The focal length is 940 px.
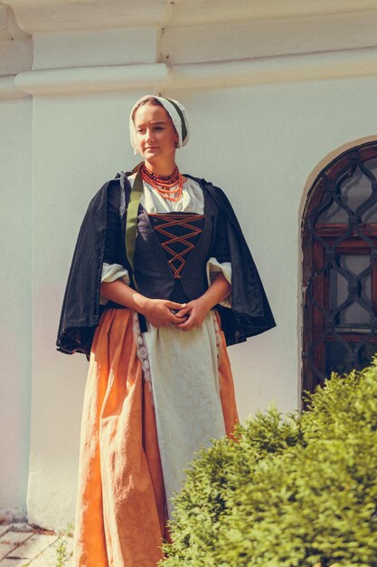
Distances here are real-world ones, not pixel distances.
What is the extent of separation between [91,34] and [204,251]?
1488 mm

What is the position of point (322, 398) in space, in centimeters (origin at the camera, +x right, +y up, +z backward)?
(35, -30, -245)

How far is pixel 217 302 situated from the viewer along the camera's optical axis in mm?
3697

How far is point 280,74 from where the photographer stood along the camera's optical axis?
4.38 meters

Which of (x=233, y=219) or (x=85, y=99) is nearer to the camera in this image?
(x=233, y=219)

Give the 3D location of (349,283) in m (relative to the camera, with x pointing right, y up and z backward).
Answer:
(0.76, 0.00, -4.44)

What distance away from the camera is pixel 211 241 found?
3748 millimetres

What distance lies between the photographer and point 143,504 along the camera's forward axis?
11.5 feet

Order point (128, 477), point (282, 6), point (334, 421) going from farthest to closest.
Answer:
point (282, 6) > point (128, 477) > point (334, 421)

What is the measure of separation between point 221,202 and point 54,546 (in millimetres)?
1839

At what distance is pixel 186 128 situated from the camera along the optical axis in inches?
147

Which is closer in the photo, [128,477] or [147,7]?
[128,477]

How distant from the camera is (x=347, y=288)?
447cm

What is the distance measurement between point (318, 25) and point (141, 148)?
1205 millimetres

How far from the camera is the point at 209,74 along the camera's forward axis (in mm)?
4430

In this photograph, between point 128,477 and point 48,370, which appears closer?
point 128,477

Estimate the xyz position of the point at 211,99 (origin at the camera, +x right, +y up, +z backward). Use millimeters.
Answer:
(108, 880, -4504)

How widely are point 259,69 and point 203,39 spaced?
34 centimetres

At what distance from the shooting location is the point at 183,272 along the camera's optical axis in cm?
366

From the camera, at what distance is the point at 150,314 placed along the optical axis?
11.7ft

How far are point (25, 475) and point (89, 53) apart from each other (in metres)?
2.15

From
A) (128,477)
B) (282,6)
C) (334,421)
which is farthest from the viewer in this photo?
(282,6)

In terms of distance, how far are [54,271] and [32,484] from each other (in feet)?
3.52
